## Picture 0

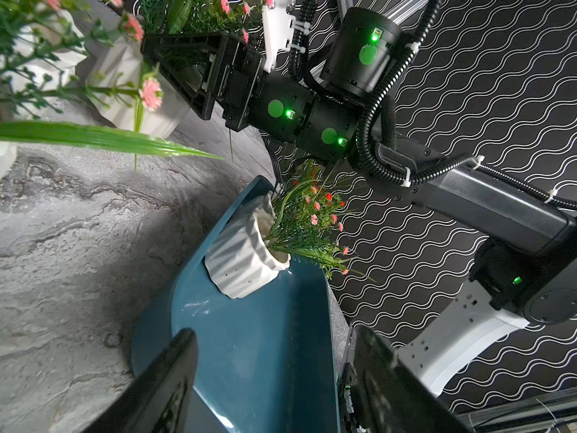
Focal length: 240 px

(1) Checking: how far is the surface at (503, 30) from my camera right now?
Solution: 666mm
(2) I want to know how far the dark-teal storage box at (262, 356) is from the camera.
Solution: 325mm
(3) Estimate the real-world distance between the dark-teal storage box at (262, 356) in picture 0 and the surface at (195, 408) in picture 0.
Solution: 184mm
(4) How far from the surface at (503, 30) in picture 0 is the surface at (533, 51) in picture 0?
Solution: 90mm
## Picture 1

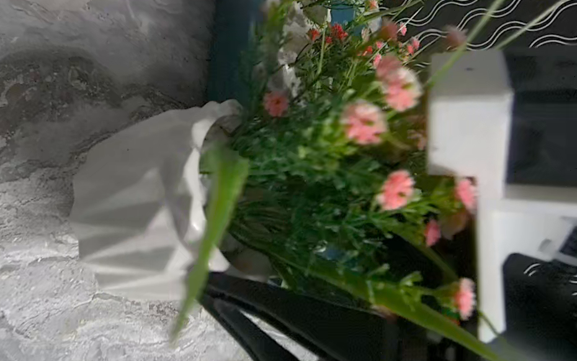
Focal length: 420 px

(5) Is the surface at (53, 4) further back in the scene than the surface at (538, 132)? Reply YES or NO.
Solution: YES
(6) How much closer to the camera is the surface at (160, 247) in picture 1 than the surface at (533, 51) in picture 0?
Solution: 457mm
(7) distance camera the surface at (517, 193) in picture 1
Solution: 151mm
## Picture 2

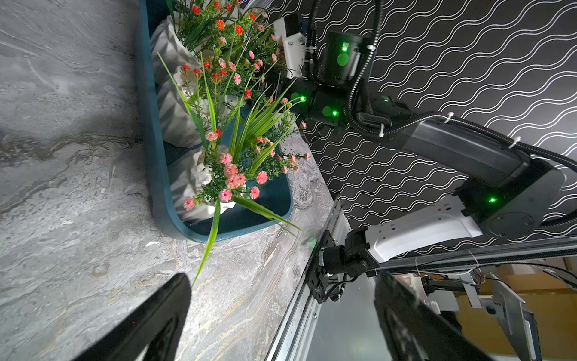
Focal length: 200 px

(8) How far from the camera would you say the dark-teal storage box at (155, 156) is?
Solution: 223mm
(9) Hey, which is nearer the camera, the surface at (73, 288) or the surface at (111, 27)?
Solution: the surface at (73, 288)
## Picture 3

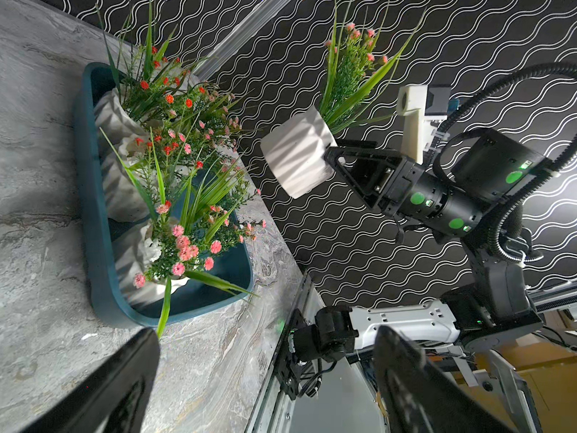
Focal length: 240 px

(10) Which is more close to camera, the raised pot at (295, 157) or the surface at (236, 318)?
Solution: the raised pot at (295, 157)
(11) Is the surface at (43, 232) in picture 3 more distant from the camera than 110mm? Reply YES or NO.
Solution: YES
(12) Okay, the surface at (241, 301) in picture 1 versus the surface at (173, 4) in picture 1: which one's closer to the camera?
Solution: the surface at (241, 301) in picture 1
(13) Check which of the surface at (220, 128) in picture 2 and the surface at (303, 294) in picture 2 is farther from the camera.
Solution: the surface at (303, 294) in picture 2
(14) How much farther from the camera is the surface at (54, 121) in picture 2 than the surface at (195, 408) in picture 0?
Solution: 59mm
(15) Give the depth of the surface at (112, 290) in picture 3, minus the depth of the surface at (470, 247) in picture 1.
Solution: 43mm
